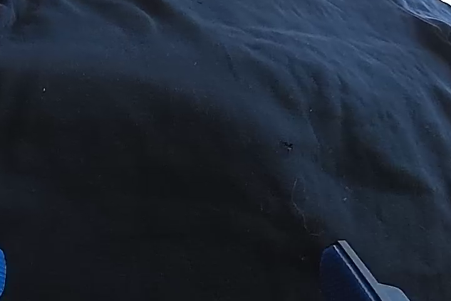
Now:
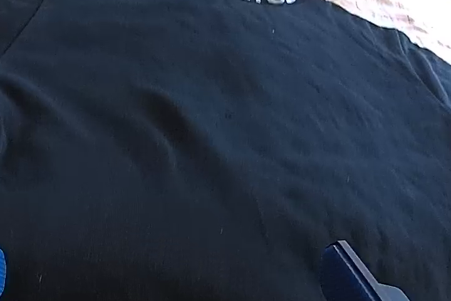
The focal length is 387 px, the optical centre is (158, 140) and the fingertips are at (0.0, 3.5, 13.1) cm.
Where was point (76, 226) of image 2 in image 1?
[72, 60]
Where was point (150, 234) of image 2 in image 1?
[133, 64]
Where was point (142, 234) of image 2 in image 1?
[127, 65]
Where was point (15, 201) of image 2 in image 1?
[23, 48]
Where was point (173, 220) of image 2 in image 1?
[153, 58]
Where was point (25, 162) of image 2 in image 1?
[30, 27]
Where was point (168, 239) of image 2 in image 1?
[149, 68]
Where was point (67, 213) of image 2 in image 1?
[66, 53]
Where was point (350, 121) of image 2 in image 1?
[310, 11]
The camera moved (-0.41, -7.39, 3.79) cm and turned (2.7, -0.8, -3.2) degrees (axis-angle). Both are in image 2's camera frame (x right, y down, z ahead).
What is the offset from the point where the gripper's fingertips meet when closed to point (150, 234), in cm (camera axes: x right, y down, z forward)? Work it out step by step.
In image 1: (133, 64)
Lens distortion: small
Without the rotation = (133, 64) rotated by (-2.7, 0.8, 3.2) degrees = (142, 82)
Parallax in y = 82 - 234 = -152 px
Pixels from centre = 82 - 140 = -58 px
Depth = (focal length · move down - pixels from centre · move ahead) / parallax = (387 · (-7.39) - (-58) · 3.79) / (-152) = (-2859.93 - (-219.82)) / (-152) = -2640.11 / (-152) = 17.4 cm
Right of the camera = (x - centre x) · depth / focal length = (150 - 158) · 17.4 / 387 = -0.4 cm
Down from the camera = (y - centre y) · depth / focal length = (234 - 140) · 17.4 / 387 = 4.2 cm
Offset = (right, down, depth) - fingertips = (-0.4, 4.2, 17.4) - (0.0, 3.5, 13.1) = (-0.4, 0.7, 4.3) cm
Between the fingers? no
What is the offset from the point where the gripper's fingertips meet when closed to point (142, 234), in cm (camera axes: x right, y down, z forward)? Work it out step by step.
In image 1: (127, 65)
Lens distortion: small
Without the rotation = (127, 65) rotated by (-2.7, 0.8, 3.2) degrees = (136, 82)
Parallax in y = 82 - 234 = -152 px
Pixels from centre = 82 - 140 = -58 px
Depth = (focal length · move down - pixels from centre · move ahead) / parallax = (387 · (-7.39) - (-58) · 3.79) / (-152) = (-2859.93 - (-219.82)) / (-152) = -2640.11 / (-152) = 17.4 cm
Right of the camera = (x - centre x) · depth / focal length = (142 - 158) · 17.4 / 387 = -0.7 cm
Down from the camera = (y - centre y) · depth / focal length = (234 - 140) · 17.4 / 387 = 4.2 cm
Offset = (right, down, depth) - fingertips = (-0.7, 4.2, 17.4) - (0.0, 3.5, 13.1) = (-0.7, 0.7, 4.3) cm
Between the fingers? no
